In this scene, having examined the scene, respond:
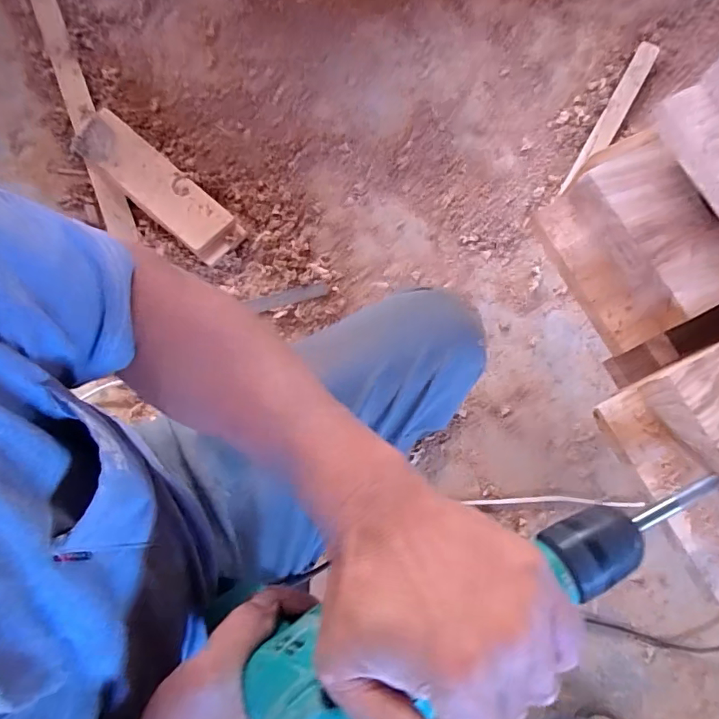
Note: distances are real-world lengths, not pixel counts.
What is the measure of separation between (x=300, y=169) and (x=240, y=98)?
226 millimetres

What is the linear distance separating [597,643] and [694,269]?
78.2 centimetres

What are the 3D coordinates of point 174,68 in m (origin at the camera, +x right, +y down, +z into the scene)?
(-0.428, -0.673, 1.131)

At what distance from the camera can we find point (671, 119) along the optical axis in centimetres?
31.7

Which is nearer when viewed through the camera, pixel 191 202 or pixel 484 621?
pixel 484 621

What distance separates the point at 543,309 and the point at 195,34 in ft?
3.49

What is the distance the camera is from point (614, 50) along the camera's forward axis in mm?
1196

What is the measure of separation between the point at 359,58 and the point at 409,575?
124.3 cm

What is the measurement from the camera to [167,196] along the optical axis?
100.5 cm

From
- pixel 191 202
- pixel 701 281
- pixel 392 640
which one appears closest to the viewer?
pixel 392 640

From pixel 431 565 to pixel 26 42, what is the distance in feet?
4.66

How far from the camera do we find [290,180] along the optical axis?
3.431 ft

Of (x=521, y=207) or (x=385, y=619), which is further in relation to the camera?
(x=521, y=207)

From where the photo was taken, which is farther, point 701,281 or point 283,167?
point 283,167

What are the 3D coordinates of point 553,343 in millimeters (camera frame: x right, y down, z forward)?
(386, -32, 972)

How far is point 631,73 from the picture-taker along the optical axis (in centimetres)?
111.8

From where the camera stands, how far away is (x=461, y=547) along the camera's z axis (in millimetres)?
225

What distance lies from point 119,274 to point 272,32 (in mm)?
1246

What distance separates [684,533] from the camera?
299mm

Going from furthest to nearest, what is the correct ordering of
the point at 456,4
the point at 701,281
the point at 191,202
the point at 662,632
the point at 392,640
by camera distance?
the point at 456,4 > the point at 191,202 > the point at 662,632 > the point at 701,281 > the point at 392,640

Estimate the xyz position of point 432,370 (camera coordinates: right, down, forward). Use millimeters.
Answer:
(68, 11, 455)

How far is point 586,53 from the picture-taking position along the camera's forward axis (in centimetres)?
118.9

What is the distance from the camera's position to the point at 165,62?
3.715 ft
